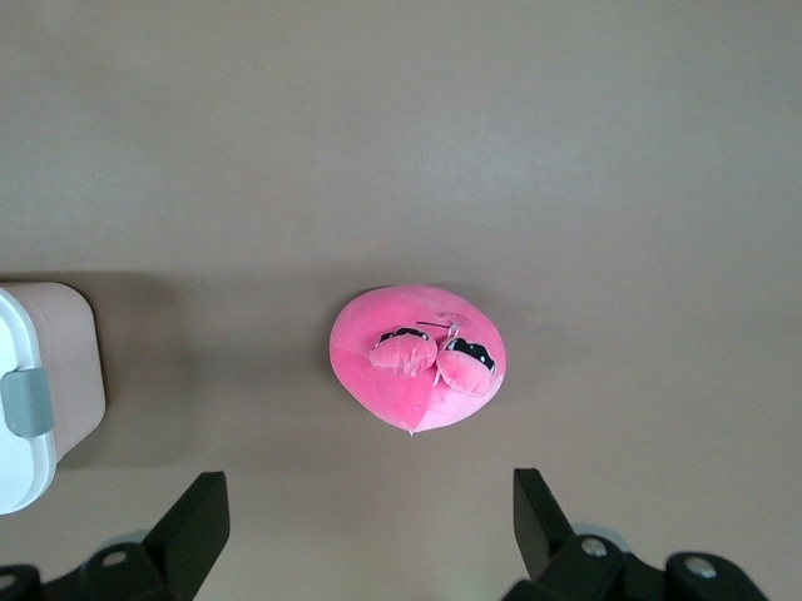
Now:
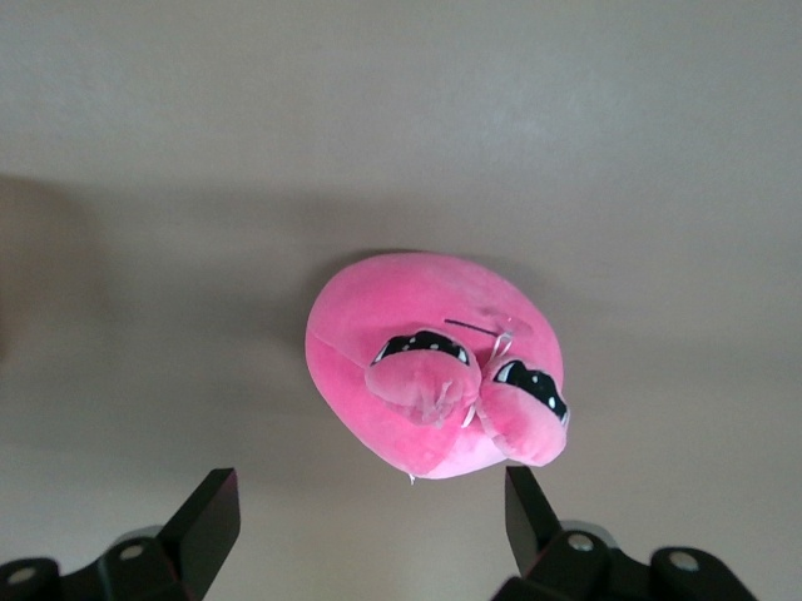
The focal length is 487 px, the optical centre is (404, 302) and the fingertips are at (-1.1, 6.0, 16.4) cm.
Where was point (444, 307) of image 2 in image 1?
[414, 314]
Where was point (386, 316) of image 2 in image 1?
[379, 324]
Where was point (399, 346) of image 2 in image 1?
[387, 336]
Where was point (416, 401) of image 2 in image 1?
[399, 363]
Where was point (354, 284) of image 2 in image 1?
[357, 309]
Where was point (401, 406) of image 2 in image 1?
[391, 368]
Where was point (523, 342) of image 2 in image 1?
[467, 330]
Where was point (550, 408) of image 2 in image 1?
[481, 362]
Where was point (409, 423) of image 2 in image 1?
[400, 385]
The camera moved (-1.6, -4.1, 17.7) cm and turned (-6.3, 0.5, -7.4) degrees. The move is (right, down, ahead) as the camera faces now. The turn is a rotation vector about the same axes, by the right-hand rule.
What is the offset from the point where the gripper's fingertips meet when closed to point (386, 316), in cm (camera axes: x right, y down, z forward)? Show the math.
Same point in image 1: (379, 324)
Lens distortion: small
Without the rotation = (379, 324) rotated by (6.3, -0.5, 7.4) degrees = (376, 267)
Parallax in y = 267 - 316 = -49 px
Pixels from centre = 267 - 302 = -35 px
Depth = (focal length · move down - pixels from centre · move ahead) / parallax = (487 · (-4.1) - (-35) · 17.7) / (-49) = (-1996.7 - (-619.5)) / (-49) = -1377.2 / (-49) = 28.1 cm
Right of the camera = (x - centre x) · depth / focal length = (386 - 404) · 28.1 / 487 = -1.0 cm
Down from the camera = (y - centre y) · depth / focal length = (316 - 302) · 28.1 / 487 = 0.8 cm
From the fingertips = (right, down, depth) - fingertips = (-1.0, 0.8, 28.1) - (-1.1, 6.0, 16.4) = (0.1, -5.2, 11.7) cm
Is that point where the fingertips would close? no
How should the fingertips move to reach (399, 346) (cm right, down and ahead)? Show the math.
Same point in image 1: (387, 336)
Lens distortion: small
Without the rotation = (387, 336) rotated by (6.3, -0.5, 7.4) degrees = (382, 280)
Parallax in y = 280 - 346 = -66 px
Pixels from centre = 280 - 302 = -22 px
Depth = (focal length · move down - pixels from centre · move ahead) / parallax = (487 · (-4.1) - (-22) · 17.7) / (-66) = (-1996.7 - (-389.4)) / (-66) = -1607.3 / (-66) = 24.4 cm
Right of the camera = (x - centre x) · depth / focal length = (399 - 404) · 24.4 / 487 = -0.3 cm
Down from the camera = (y - centre y) · depth / focal length = (346 - 302) · 24.4 / 487 = 2.2 cm
From the fingertips = (right, down, depth) - fingertips = (-0.3, 2.2, 24.4) - (-1.1, 6.0, 16.4) = (0.8, -3.8, 8.0) cm
Is that point where the fingertips would close? no
